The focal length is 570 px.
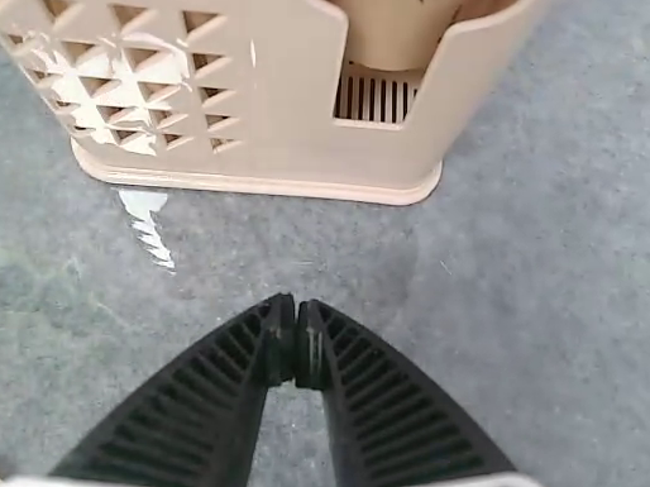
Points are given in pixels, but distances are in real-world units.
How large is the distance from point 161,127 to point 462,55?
0.098 meters

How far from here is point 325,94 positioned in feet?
0.520

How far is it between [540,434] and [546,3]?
150mm

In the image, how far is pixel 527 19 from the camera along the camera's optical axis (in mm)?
124

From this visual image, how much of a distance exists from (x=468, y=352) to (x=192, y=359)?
5.24 inches

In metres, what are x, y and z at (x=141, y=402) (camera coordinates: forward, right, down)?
(0.095, -0.030, 0.026)

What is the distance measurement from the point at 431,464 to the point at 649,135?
22.7cm

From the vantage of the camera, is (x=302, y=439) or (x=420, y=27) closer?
(x=420, y=27)

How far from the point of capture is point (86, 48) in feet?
0.479

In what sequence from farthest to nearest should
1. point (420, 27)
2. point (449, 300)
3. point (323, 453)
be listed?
point (449, 300)
point (323, 453)
point (420, 27)

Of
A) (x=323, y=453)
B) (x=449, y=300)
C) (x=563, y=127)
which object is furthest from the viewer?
(x=563, y=127)

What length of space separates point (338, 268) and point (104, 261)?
0.087 m

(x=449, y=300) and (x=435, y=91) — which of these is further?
(x=449, y=300)

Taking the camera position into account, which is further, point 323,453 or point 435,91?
point 323,453

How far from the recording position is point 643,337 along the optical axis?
0.724 ft

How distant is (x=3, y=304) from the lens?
205 mm

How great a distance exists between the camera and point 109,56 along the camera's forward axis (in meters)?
0.147

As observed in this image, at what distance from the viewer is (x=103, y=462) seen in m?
0.083

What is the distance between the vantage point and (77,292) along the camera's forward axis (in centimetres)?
20.9

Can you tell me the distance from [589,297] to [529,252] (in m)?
0.029

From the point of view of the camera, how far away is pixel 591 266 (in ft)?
0.751

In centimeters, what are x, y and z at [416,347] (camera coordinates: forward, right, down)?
(21.2, 3.4, 3.8)

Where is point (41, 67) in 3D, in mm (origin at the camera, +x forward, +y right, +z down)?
(154, -76, -47)
